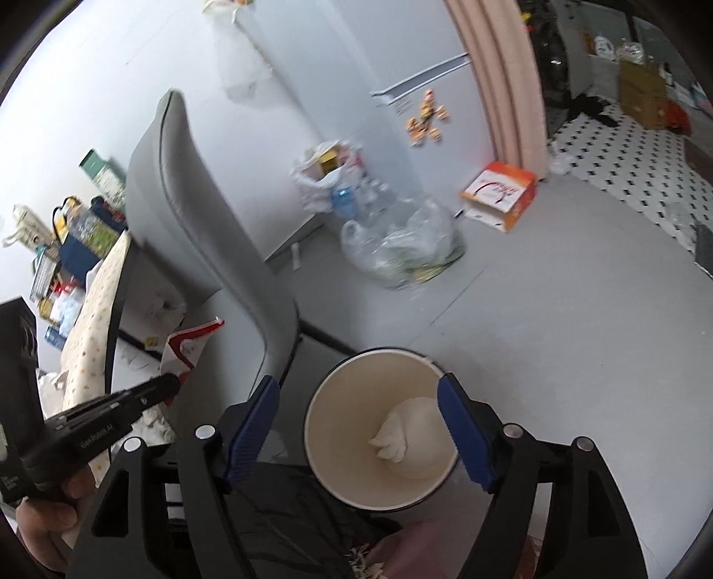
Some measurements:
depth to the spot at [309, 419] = 394 millimetres.
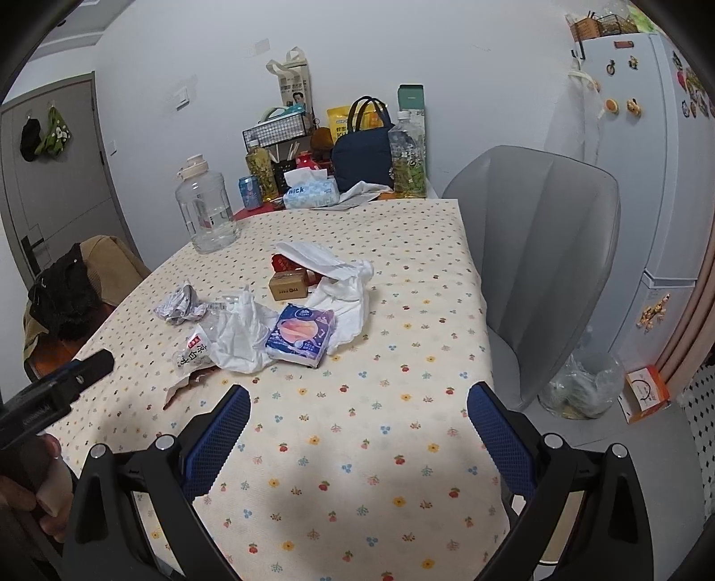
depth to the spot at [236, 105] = 869 millimetres.
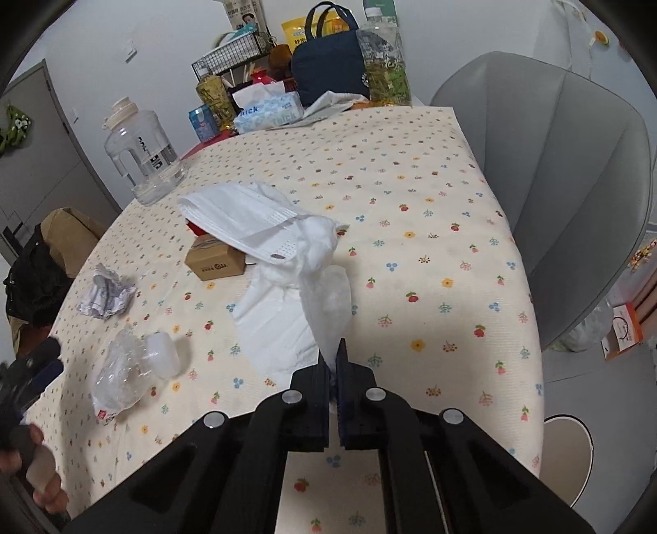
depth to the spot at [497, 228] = 166 millimetres.
